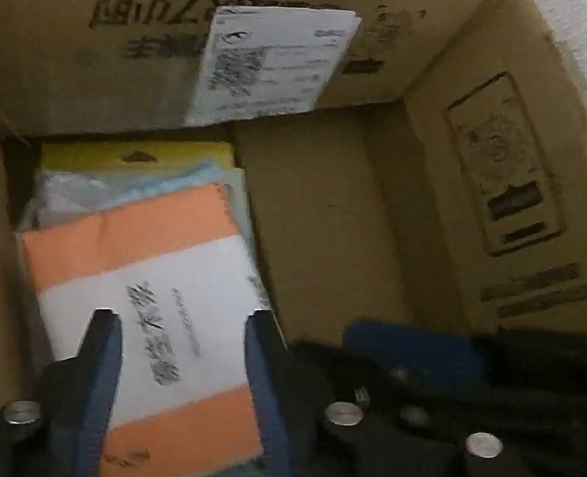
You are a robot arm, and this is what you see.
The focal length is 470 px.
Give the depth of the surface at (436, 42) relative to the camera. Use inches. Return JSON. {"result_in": 10.5}
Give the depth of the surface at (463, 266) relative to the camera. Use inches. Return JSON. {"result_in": 13.2}
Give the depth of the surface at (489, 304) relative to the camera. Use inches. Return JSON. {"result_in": 12.5}
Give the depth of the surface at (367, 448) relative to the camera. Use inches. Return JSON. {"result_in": 3.0}
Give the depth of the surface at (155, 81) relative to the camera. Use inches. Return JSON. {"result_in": 8.3}
